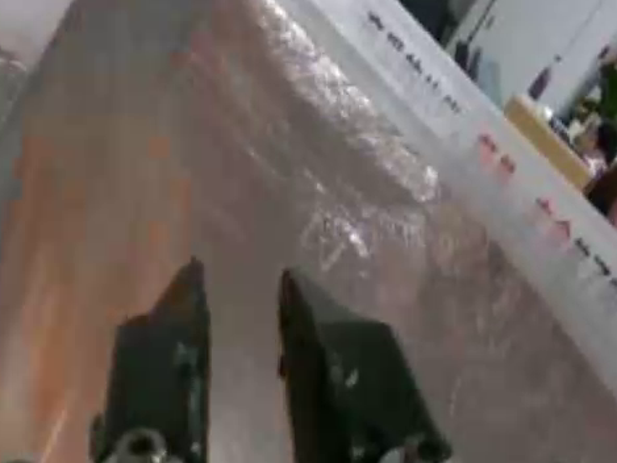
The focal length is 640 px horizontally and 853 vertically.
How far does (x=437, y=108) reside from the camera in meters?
0.274

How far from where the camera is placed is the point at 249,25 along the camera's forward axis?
265 millimetres

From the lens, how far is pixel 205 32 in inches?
10.17

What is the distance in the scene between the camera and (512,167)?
27.2cm

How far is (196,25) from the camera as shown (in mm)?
257

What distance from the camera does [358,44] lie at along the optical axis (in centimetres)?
27.2
